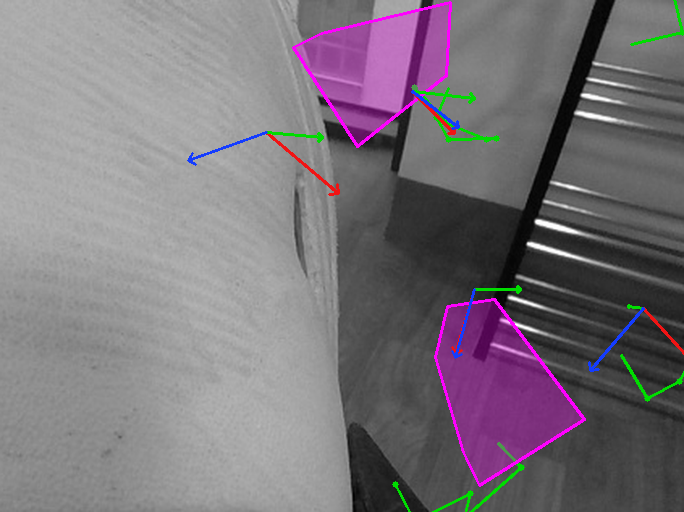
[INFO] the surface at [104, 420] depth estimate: 5.9 cm.
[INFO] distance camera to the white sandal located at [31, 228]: 6.0 cm.
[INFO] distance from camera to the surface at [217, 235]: 7.1 cm.
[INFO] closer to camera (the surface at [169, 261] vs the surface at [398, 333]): The surface at [169, 261].
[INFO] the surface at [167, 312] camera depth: 6.4 cm.
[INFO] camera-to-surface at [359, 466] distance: 7.7 cm.
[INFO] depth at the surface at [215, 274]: 6.9 cm.
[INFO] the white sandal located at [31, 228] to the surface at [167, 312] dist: 1.6 cm.
